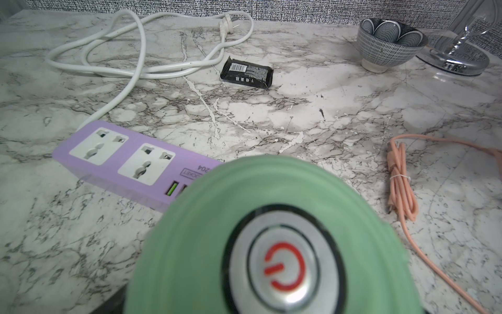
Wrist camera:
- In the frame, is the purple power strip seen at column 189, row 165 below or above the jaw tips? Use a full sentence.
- The purple power strip seen at column 189, row 165 appears above the jaw tips in the frame.
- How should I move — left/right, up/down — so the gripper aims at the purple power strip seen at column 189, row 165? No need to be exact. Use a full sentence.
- The alignment correction needed for the purple power strip seen at column 189, row 165 in the gripper frame is 6 cm to the left and 2 cm up.
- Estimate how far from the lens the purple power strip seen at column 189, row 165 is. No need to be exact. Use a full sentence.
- The distance between the lens and the purple power strip seen at column 189, row 165 is 15 cm.
